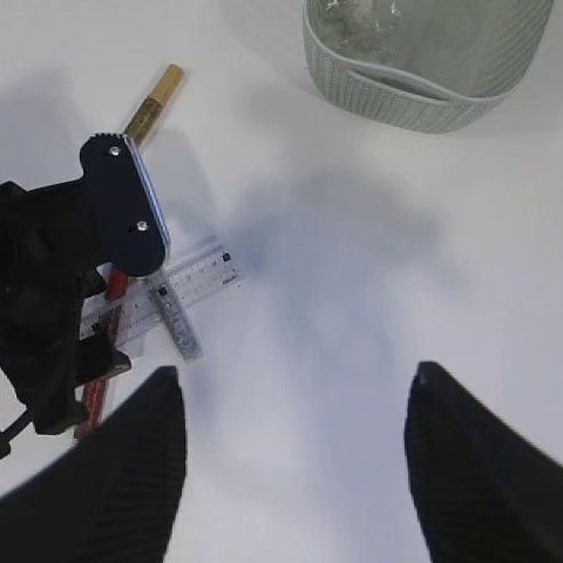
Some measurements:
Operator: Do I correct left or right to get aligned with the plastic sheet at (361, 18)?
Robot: Right.
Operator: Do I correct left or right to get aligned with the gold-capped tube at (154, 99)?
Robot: Left.
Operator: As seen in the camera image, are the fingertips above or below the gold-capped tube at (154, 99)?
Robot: Below.
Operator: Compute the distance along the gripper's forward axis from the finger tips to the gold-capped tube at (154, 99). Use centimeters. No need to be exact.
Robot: 34 cm.
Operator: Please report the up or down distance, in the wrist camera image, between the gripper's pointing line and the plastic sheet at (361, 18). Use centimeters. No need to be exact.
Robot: 6 cm up.
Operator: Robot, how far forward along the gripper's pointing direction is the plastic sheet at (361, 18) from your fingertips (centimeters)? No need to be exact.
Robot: 36 cm.
